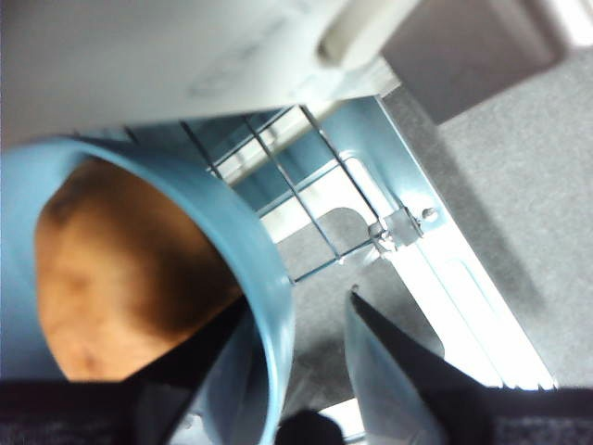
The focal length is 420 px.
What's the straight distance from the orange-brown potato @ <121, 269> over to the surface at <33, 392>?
Approx. 2.4 inches

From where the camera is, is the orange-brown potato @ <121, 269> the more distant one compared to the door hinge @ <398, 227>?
Nope

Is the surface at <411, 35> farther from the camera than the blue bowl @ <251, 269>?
Nope

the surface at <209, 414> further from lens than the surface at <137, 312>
Nope

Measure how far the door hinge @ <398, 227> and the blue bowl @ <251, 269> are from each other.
Approx. 3.7 inches

